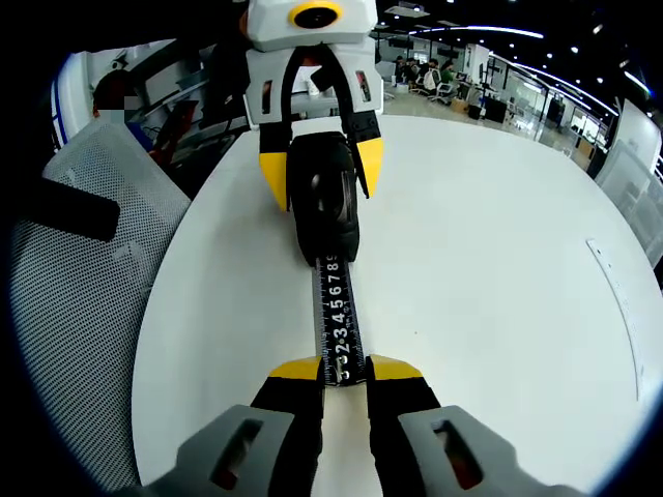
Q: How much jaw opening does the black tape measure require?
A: 2.3 cm.
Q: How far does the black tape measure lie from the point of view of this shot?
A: 11.3 cm.
